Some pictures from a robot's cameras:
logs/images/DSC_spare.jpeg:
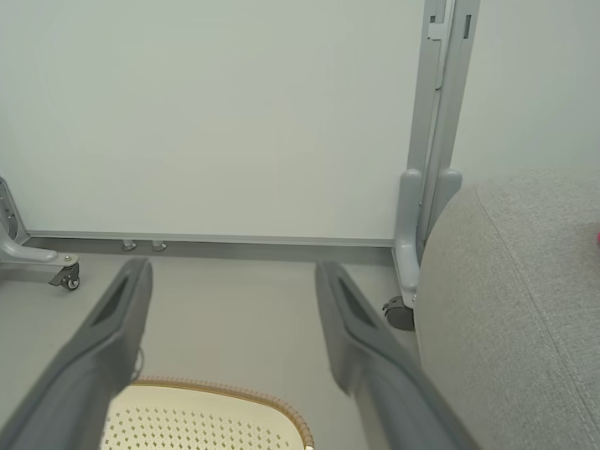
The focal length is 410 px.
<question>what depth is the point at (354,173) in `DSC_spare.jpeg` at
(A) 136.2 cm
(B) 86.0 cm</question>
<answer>B</answer>
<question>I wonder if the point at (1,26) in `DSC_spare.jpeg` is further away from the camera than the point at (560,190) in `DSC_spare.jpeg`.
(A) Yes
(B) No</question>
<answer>A</answer>
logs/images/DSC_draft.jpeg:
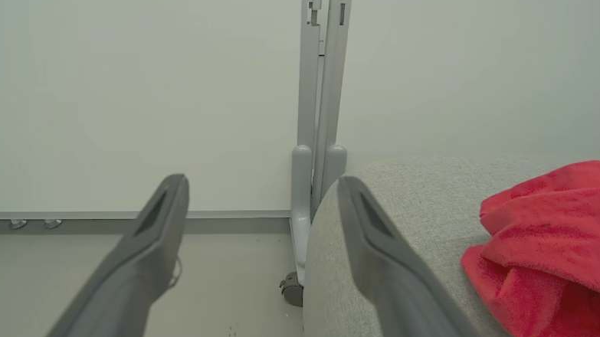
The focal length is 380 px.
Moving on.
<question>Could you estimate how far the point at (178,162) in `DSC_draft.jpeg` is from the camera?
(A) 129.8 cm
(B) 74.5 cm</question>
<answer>B</answer>
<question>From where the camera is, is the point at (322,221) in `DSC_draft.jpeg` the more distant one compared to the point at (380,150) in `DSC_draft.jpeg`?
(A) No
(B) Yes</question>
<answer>A</answer>
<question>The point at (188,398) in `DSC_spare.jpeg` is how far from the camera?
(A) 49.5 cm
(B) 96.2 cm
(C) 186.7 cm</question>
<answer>A</answer>
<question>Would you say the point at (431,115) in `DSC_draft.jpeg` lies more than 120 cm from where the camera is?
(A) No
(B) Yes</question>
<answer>A</answer>
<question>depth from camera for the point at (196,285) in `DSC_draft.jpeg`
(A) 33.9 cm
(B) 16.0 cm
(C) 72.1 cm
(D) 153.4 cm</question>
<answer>C</answer>
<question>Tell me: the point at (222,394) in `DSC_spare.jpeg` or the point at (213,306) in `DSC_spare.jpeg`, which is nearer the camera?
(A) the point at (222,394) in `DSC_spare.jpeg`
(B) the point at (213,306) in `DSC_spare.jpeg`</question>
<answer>A</answer>
